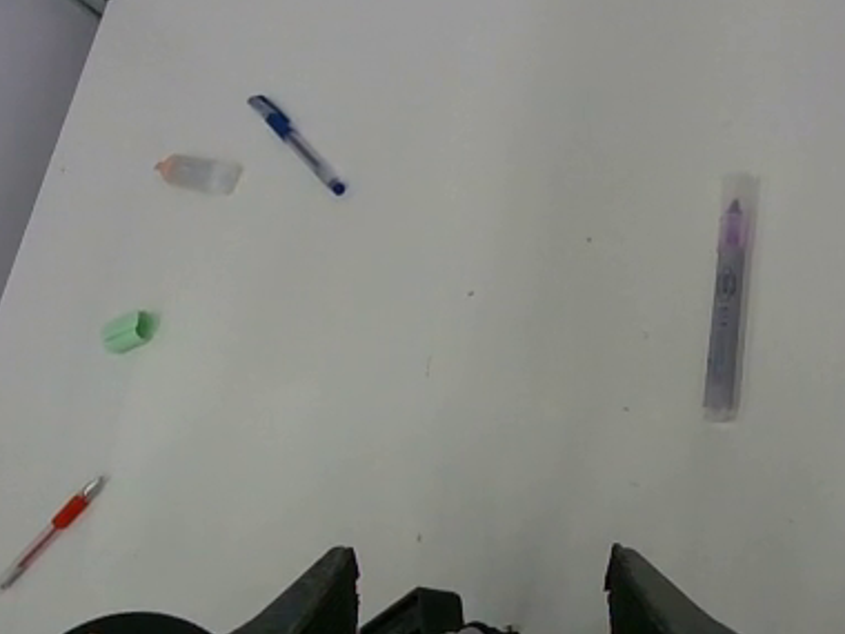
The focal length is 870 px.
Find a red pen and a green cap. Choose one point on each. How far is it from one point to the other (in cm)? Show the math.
Red pen: at (78, 503), depth ≈ 61.5 cm
Green cap: at (132, 330), depth ≈ 62.7 cm
Offset in the image plane ≈ 12.9 cm
Depth offset = 62.7 - 61.5 = 1.2 cm
Straight-line distance = √(offset in the image plane² + depth offset²) = √(12.9² + 1.2²) = 13.0 cm
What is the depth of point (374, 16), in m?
0.61
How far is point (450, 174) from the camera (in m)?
0.52
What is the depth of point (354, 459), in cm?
48.9
